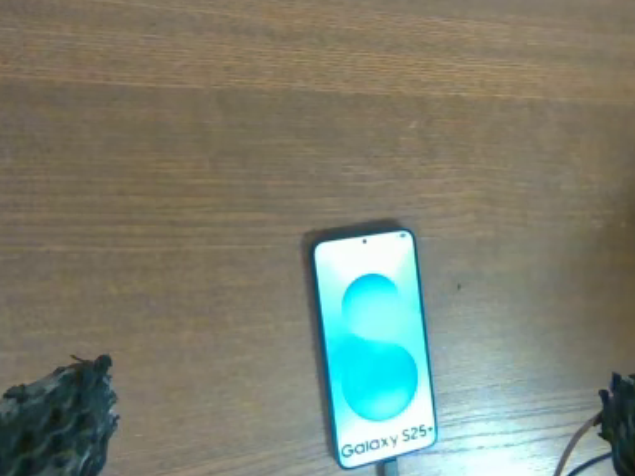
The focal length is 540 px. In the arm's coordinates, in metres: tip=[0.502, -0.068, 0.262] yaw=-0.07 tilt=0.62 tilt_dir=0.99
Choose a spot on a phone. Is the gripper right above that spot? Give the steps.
Phone: at (365, 266)
Where the gripper would land: (232, 288)
Gap right in the image ≈ 0.088 m
Gap up in the image ≈ 0.015 m
Image right, in the arm's axes = (cos(yaw), sin(yaw)) = (cos(-0.07), sin(-0.07)) = (0.998, -0.070)
Image up, in the arm's axes = (-sin(yaw), cos(yaw)) = (0.070, 0.998)
Move = gap right × image right + gap up × image up = 0.088 × (0.998, -0.070) + 0.015 × (0.070, 0.998) = (0.089, 0.009) m
New position = tip + move = (0.502, -0.068) + (0.089, 0.009) = (0.591, -0.059) m
Distance to move = √(0.089² + 0.009²) = 0.089 m
Lined up (within 0.02 m)? 0.089 ≥ 0.02, so no
